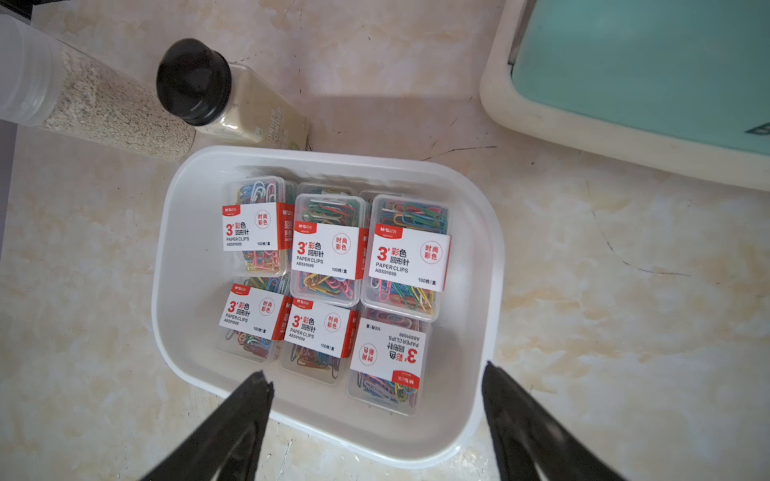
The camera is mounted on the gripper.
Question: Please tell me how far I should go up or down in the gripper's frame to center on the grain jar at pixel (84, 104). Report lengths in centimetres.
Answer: 7.9 centimetres up

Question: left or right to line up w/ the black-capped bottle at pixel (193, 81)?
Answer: Left

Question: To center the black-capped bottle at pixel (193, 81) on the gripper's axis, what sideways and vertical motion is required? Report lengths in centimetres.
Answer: 10.9 centimetres to the left, 9.2 centimetres up

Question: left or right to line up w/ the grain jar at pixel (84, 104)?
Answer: Left

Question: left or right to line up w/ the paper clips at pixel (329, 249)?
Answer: Left

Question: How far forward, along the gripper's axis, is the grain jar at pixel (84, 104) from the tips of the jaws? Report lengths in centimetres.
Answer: Around 15.9 centimetres

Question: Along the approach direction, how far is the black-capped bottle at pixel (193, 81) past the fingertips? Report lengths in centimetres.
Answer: Around 11.4 centimetres

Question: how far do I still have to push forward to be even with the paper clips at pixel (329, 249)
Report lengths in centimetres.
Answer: Around 10.1 centimetres

